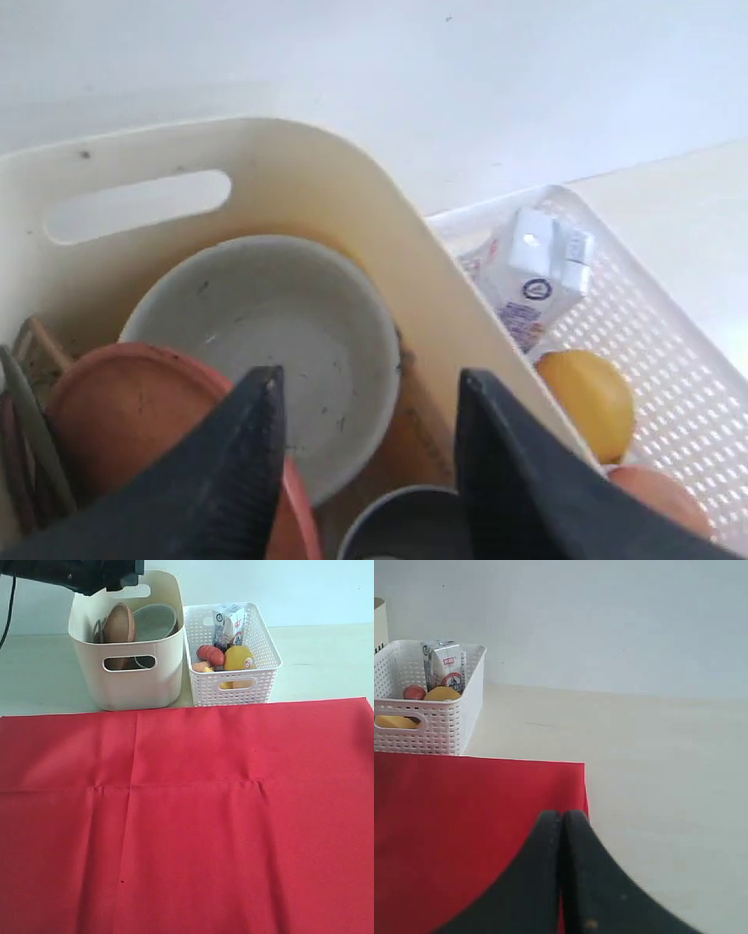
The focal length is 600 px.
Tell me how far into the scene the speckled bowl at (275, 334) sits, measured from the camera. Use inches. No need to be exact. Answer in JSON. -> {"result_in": 12}
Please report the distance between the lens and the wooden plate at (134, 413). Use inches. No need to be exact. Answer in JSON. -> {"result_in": 9}
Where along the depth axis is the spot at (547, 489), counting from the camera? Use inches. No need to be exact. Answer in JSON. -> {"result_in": 3}
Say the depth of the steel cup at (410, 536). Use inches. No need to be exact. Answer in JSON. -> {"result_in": 11}
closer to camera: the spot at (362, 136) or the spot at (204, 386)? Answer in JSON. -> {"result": "spot at (204, 386)"}
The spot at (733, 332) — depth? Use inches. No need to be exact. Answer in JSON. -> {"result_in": 17}
